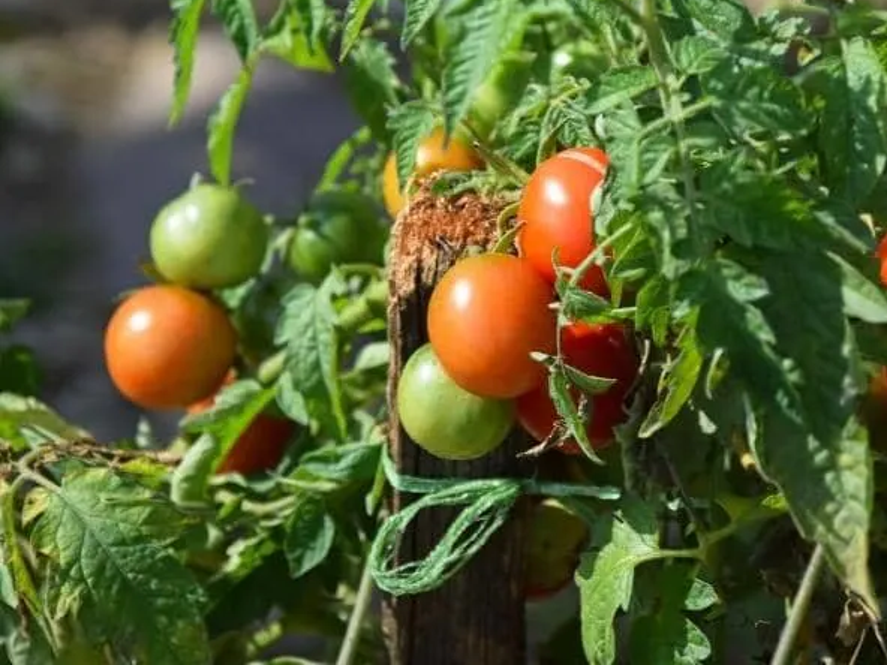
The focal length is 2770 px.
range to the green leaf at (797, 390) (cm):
87.5
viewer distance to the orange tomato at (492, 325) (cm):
96.1
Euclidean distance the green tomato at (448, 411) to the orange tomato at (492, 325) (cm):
5.3
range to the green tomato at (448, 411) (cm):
99.9
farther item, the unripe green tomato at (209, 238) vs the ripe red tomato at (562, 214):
unripe green tomato
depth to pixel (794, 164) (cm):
93.3
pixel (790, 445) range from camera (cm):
87.8
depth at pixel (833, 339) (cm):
87.4
